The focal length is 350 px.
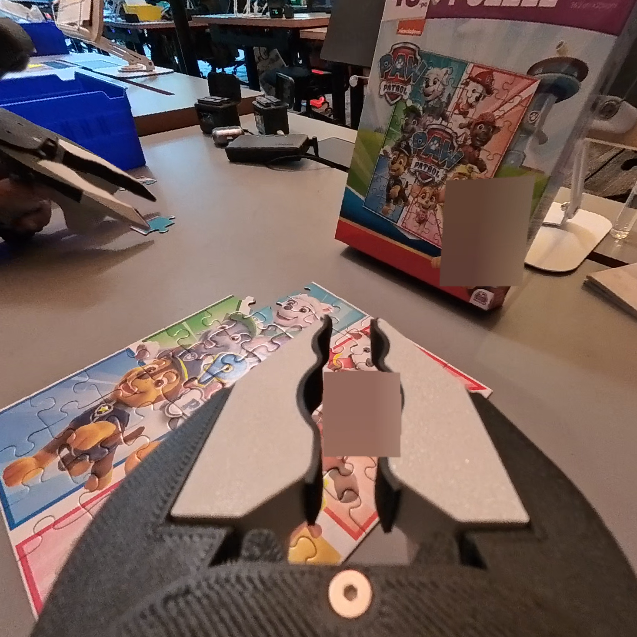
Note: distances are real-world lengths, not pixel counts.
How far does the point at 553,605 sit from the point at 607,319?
0.32 m

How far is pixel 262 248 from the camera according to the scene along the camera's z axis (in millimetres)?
405

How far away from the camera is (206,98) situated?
0.73 meters

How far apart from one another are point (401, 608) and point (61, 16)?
1.59 metres

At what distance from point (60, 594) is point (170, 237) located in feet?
1.40

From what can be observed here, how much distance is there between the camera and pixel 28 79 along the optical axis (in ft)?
2.12

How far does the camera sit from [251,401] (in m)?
0.09

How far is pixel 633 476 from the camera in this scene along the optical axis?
0.588ft

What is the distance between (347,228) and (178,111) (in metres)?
0.63

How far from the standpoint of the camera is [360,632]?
0.04 metres

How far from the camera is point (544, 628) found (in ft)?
0.13

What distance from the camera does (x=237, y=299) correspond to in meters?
0.34

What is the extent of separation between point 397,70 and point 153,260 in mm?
295

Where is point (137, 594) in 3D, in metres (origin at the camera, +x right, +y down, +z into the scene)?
(-0.027, 0.042, 0.052)

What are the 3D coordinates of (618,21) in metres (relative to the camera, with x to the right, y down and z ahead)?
(0.172, -0.168, 0.202)

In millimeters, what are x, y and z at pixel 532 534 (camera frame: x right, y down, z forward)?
(38, 38, 54)

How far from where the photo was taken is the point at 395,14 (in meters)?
0.30

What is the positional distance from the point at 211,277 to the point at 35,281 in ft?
0.57
